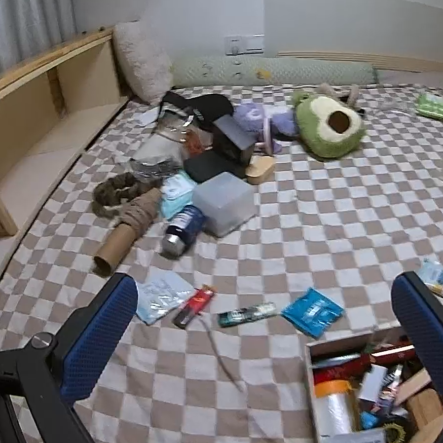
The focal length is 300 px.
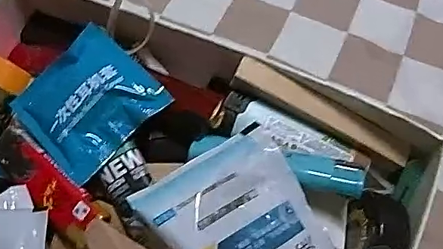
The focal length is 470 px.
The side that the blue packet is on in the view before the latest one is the right.
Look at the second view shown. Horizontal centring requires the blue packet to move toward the right.
